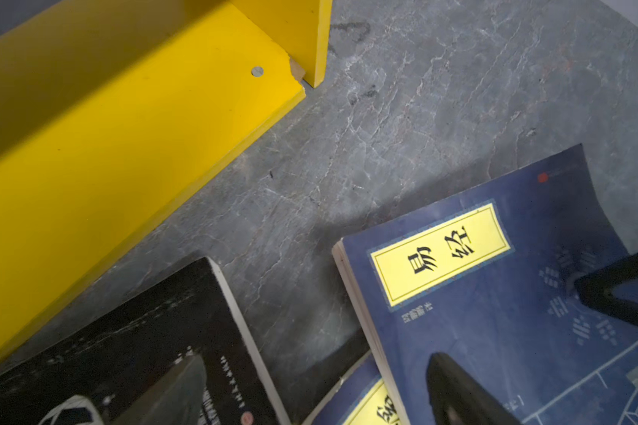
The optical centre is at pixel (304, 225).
where's the yellow label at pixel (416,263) relative to the fingertips? xyz in cm, axes x right, y forward, z up Answer: (6.4, 6.0, 2.9)
